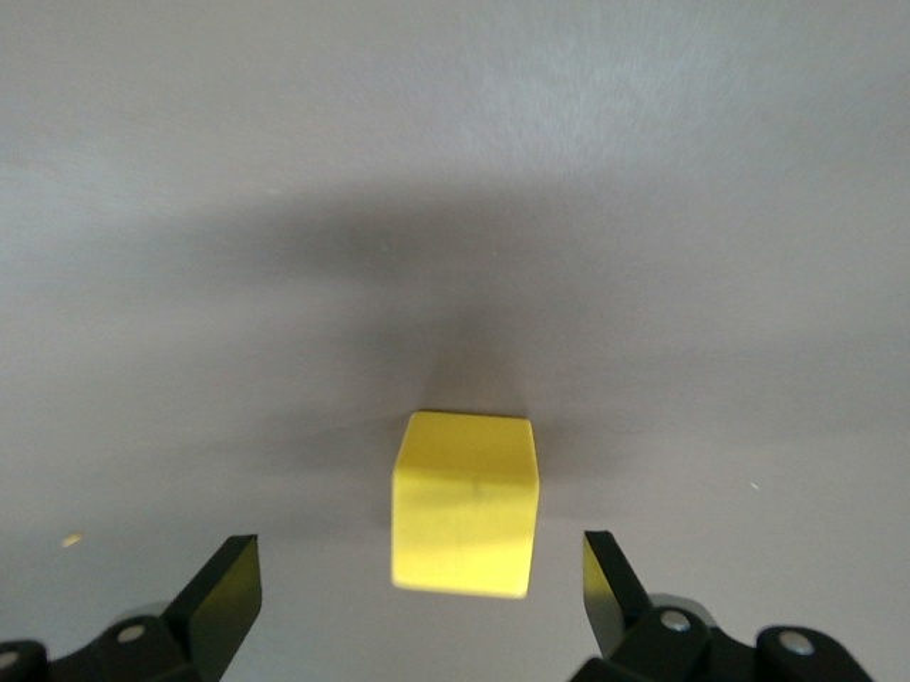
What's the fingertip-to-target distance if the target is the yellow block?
0.034 metres

